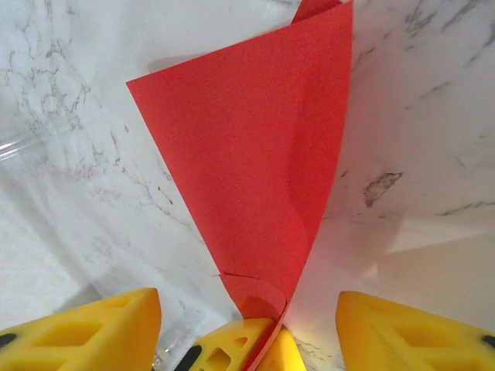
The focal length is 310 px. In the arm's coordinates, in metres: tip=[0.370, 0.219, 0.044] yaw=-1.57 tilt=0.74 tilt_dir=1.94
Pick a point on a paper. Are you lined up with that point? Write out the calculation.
Paper: pixel (244, 119)
Going straight down, the gripper lands at: (301, 250)
Offset right in the image: about -0.025 m
Offset up in the image: about 0.044 m
Image right, in the arm's axes = (cos(yaw), sin(yaw)) = (cos(-1.57), sin(-1.57)) = (0.001, -1.000)
Image up, in the arm's axes = (-sin(yaw), cos(yaw)) = (1.000, 0.001)
Move = offset right * image right + offset up * image up = -0.025 * (0.001, -1.000) + 0.044 * (1.000, 0.001) = (0.044, 0.025) m
Target = tip + move = (0.370, 0.219) + (0.044, 0.025) = (0.414, 0.244) m
Length of the move = sqrt(0.044^2 + 0.025^2) = 0.051 m
Lined up (within 0.02 m)? 0.051 >= 0.02, so no
